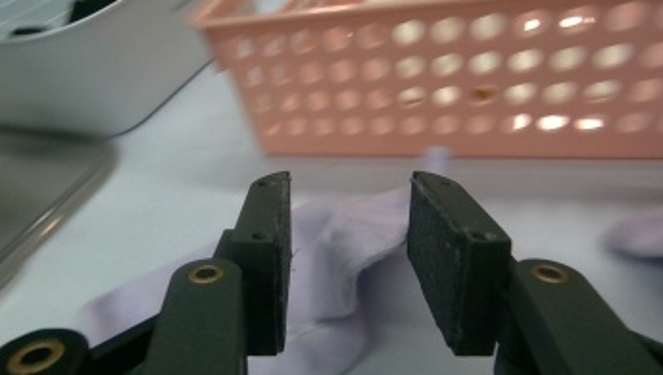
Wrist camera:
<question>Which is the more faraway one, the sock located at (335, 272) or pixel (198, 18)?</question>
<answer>Pixel (198, 18).</answer>
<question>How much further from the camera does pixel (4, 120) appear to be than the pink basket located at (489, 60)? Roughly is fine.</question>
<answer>6 in.</answer>
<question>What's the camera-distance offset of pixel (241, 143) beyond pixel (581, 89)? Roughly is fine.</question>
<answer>3 in.</answer>
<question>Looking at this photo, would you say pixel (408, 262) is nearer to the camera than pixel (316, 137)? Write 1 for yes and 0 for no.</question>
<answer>1</answer>
